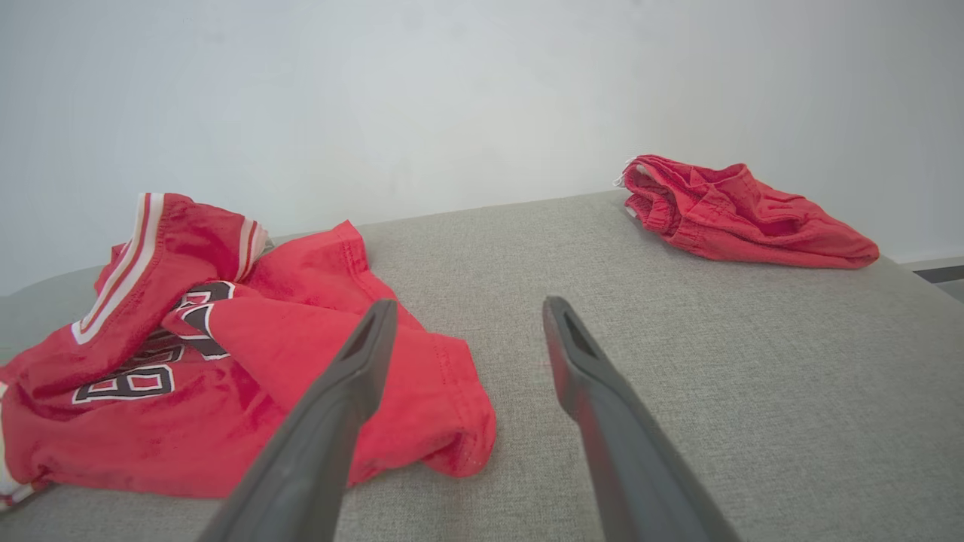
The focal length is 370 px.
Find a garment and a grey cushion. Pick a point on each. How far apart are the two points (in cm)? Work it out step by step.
Garment: pixel (727, 219), depth ~ 27.6 cm
Grey cushion: pixel (791, 366), depth ~ 20.6 cm
Offset in the image plane ~ 9.8 cm
Depth offset = 27.6 - 20.6 = 7.0 cm
Distance = sqrt(offset in the image plane**2 + depth offset**2) = sqrt(9.8**2 + 7.0**2) = 12.0 cm
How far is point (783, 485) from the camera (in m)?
0.158
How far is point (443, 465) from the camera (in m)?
0.180
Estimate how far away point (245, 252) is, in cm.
33.2
